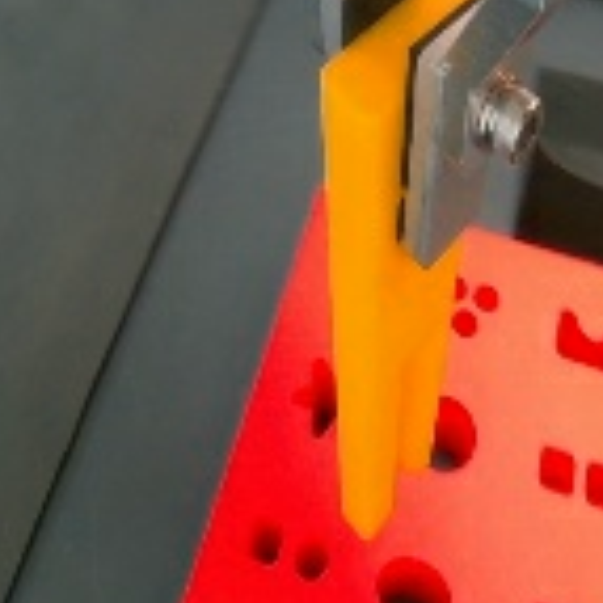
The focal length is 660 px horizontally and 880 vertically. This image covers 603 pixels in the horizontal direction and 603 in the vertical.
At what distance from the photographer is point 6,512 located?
391 mm

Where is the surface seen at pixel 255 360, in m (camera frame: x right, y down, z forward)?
(-0.030, 0.030, 0.444)

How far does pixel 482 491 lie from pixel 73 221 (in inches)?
11.36

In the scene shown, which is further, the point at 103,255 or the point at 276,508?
the point at 103,255

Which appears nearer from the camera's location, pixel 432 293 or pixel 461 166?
pixel 461 166

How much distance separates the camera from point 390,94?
0.12 metres

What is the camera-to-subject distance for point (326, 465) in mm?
356

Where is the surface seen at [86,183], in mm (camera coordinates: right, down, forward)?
(-142, -59, 455)

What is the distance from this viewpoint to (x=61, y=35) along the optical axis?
457 mm

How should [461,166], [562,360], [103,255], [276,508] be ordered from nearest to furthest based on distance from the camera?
1. [461,166]
2. [276,508]
3. [562,360]
4. [103,255]

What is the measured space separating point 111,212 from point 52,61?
3.22 inches

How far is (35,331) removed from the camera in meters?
0.42

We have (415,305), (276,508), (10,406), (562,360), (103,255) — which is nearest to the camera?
(415,305)

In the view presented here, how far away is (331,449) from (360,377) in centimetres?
19.4

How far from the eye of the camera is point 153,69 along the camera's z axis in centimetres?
50.3

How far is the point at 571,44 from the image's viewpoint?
0.55m

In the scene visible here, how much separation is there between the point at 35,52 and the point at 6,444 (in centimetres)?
18.9

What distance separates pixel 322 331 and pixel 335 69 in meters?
0.28

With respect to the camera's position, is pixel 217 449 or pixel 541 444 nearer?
pixel 541 444

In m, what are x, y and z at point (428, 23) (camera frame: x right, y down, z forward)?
(0.024, -0.040, 0.126)

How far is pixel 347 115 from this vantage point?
11.8 centimetres

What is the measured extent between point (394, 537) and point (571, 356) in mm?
147

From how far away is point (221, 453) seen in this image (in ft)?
1.37
